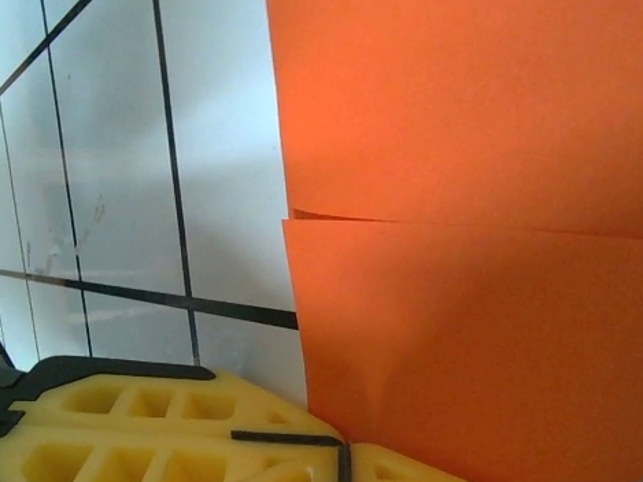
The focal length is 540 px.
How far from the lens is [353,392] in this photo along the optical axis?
102 millimetres

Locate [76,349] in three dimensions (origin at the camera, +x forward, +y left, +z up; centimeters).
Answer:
(24.8, 11.3, -5.0)

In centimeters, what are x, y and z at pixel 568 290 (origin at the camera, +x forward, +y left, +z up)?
(6.7, -3.1, -0.6)

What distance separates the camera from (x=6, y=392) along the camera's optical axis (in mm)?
109

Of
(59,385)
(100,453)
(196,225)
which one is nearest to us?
(100,453)

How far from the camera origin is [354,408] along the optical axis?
0.336 ft

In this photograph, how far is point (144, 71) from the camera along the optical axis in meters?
0.160

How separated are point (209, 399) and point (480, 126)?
0.078 metres

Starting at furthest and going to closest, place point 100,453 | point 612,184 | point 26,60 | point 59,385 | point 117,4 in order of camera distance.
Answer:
point 26,60, point 117,4, point 59,385, point 100,453, point 612,184

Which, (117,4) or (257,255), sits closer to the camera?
(257,255)

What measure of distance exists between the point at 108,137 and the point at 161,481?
0.131m

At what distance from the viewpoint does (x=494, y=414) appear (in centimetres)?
7.8

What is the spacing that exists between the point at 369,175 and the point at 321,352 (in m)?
0.037

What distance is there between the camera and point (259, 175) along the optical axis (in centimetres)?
12.1

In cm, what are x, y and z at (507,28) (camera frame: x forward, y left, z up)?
(7.1, -2.4, 2.8)

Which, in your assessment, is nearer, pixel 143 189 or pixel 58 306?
pixel 143 189

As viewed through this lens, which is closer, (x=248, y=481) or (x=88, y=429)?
(x=248, y=481)

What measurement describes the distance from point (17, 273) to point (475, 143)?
12.64 inches

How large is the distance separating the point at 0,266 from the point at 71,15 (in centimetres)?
22.4

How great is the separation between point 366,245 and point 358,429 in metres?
0.036

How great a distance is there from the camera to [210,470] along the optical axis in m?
0.094

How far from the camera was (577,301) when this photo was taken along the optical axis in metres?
0.067

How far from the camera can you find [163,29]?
0.148 meters
